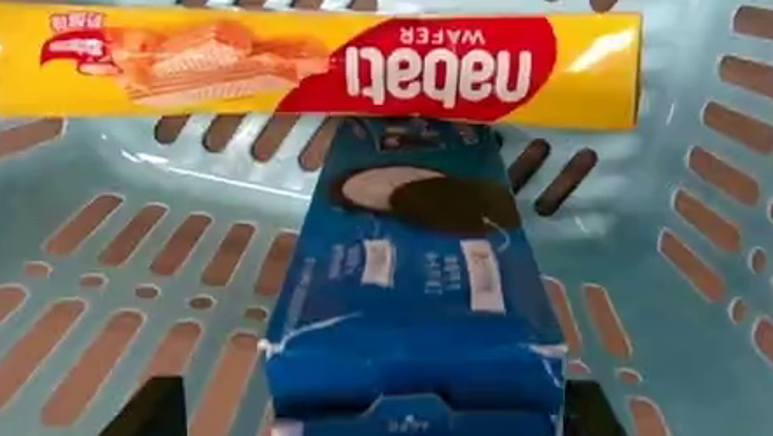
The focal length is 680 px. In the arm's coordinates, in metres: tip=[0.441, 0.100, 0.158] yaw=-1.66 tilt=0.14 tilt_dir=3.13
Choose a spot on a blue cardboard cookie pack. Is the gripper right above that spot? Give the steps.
Blue cardboard cookie pack: pixel (415, 356)
Going straight down, the gripper lands at: (378, 392)
Gap right in the picture ≈ 0.009 m
Gap up in the picture ≈ 0.020 m
Picture right, in the arm's axes = (cos(yaw), sin(yaw)) = (cos(-1.66), sin(-1.66)) = (-0.089, -0.996)
Picture up, in the arm's axes = (-sin(yaw), cos(yaw)) = (0.996, -0.089)
Move = gap right × picture right + gap up × picture up = 0.009 × (-0.089, -0.996) + 0.020 × (0.996, -0.089) = (0.019, -0.011) m
New position = tip + move = (0.441, 0.100) + (0.019, -0.011) = (0.460, 0.089) m
Length of the move = √(0.019² + (-0.011)²) = 0.022 m
Lined up (within 0.02 m)? 0.022 ≥ 0.02, so no
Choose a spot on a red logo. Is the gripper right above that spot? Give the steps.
Red logo: pixel (438, 72)
Going straight down, the gripper lands at: (378, 392)
Gap right in the picture ≈ 0.016 m
Gap up in the picture ≈ 0.066 m
Picture right, in the arm's axes = (cos(yaw), sin(yaw)) = (cos(-1.66), sin(-1.66)) = (-0.089, -0.996)
Picture up, in the arm's axes = (-sin(yaw), cos(yaw)) = (0.996, -0.089)
Move = gap right × picture right + gap up × picture up = 0.016 × (-0.089, -0.996) + 0.066 × (0.996, -0.089) = (0.064, -0.022) m
New position = tip + move = (0.441, 0.100) + (0.064, -0.022) = (0.505, 0.078) m
Length of the move = √(0.064² + (-0.022)²) = 0.068 m
Lined up (within 0.02 m)? 0.068 ≥ 0.02, so no
